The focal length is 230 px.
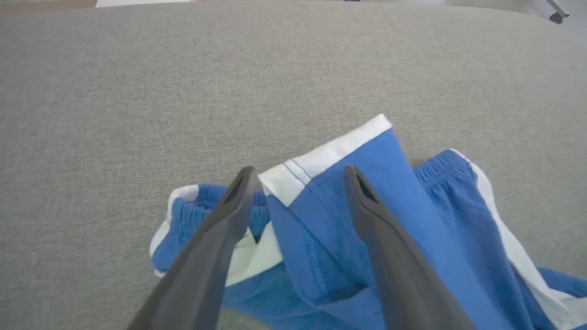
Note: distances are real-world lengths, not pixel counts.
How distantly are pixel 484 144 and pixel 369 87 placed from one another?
0.404ft

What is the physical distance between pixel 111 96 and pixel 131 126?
0.121 ft

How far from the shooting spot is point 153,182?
156 millimetres

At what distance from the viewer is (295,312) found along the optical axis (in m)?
0.113

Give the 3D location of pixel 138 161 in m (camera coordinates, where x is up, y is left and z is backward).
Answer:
(-0.003, 0.110, -0.161)

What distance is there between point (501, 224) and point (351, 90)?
0.154m

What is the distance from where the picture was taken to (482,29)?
0.976ft

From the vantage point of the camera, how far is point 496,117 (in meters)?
0.225

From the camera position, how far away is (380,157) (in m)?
0.119

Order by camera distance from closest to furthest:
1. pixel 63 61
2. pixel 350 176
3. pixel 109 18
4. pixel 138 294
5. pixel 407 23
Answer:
pixel 350 176
pixel 138 294
pixel 63 61
pixel 109 18
pixel 407 23

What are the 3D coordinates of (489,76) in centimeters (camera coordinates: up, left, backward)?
(9.2, -22.9, -25.0)

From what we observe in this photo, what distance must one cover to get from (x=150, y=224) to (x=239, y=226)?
0.318 feet

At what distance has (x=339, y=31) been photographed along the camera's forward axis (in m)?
0.248

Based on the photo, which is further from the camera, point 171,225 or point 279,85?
point 279,85

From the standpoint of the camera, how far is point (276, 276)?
112 millimetres

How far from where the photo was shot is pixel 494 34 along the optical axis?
297 mm

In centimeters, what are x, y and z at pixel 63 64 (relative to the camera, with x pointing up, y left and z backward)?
(8.0, 20.0, -18.9)

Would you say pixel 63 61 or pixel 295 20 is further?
pixel 295 20

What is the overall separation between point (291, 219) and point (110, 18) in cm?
27.5

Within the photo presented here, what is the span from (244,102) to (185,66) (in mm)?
66

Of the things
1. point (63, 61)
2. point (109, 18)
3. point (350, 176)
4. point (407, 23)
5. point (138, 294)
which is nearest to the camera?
point (350, 176)

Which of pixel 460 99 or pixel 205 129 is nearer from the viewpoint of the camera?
pixel 205 129

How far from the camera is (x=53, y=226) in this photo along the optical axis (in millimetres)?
138
